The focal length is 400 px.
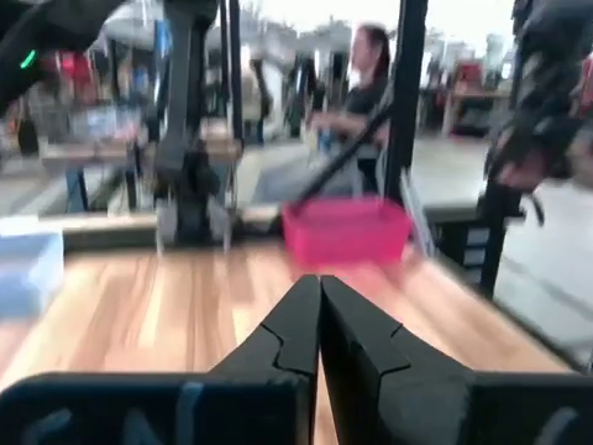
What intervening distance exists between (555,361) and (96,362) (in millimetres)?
467

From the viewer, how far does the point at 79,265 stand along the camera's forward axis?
0.604 metres

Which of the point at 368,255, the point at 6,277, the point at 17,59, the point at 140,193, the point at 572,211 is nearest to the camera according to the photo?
the point at 17,59

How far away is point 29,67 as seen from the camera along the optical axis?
0.355 m

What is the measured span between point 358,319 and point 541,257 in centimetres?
310.5

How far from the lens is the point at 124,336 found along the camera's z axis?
0.438 m

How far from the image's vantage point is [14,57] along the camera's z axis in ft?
1.132

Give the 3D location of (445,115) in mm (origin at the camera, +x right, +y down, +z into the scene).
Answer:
(1799, -1292, 4877)

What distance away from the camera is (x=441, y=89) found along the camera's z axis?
188.36 inches

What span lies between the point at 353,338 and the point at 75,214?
1805 millimetres

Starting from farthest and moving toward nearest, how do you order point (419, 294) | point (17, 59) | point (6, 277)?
point (419, 294), point (6, 277), point (17, 59)

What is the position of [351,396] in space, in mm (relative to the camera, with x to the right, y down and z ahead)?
(10, 32, 73)

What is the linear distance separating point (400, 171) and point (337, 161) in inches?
4.58

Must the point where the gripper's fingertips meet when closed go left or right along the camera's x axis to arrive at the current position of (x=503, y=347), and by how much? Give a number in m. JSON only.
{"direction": "right", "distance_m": 0.215}

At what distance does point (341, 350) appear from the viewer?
0.253 feet

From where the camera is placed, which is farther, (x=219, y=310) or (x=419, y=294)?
(x=419, y=294)

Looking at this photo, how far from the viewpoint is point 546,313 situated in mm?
2067

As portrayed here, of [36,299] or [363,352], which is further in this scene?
[36,299]

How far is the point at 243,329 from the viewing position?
458 mm

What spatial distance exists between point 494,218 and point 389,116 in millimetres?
306

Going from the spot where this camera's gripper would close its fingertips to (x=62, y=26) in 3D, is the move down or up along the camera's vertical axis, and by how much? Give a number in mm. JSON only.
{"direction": "up", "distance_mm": 200}

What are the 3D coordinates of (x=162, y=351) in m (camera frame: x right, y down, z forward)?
(-0.141, 0.136, 0.417)

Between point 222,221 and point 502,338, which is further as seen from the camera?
point 222,221

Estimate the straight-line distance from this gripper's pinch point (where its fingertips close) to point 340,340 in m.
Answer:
0.032

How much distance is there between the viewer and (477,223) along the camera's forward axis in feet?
2.555

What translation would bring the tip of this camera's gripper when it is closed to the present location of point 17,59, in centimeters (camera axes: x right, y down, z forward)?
(-25.5, -16.4, 23.8)

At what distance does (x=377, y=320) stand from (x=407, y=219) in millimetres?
567
